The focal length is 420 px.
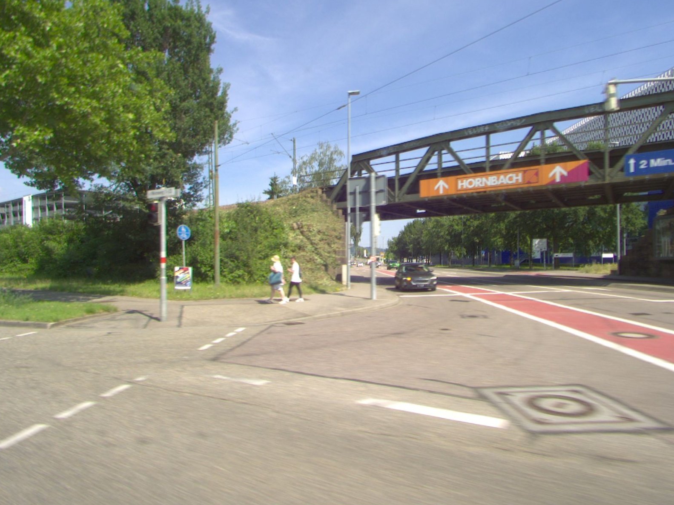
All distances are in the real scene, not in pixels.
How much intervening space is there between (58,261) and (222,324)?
32.2 m

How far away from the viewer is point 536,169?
22.0 meters

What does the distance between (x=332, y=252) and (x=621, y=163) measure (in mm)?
15472

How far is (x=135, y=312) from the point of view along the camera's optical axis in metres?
12.6

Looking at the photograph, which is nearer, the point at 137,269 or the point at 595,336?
the point at 595,336

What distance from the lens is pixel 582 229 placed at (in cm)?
5381

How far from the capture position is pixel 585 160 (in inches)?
818

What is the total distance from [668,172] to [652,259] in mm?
13076

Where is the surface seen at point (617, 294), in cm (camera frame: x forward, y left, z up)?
(1664, -1131, -162)

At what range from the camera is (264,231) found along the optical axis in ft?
83.1

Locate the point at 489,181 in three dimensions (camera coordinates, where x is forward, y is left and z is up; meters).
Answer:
(23.40, -8.56, 3.85)

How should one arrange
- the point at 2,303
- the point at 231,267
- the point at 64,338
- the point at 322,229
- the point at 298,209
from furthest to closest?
the point at 298,209, the point at 322,229, the point at 231,267, the point at 2,303, the point at 64,338

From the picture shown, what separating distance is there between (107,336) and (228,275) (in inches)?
500

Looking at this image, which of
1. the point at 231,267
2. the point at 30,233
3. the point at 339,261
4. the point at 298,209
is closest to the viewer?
the point at 231,267

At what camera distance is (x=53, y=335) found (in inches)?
354

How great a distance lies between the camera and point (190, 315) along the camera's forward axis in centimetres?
1189

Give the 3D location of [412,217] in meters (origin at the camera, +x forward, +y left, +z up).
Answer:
(36.27, -6.58, 2.96)

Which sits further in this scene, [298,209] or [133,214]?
[298,209]

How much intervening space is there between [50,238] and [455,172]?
35613mm

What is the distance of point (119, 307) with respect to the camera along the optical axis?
13616mm

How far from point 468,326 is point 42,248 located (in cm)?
3831

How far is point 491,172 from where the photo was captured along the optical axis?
76.6 ft

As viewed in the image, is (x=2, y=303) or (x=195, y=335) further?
(x=2, y=303)
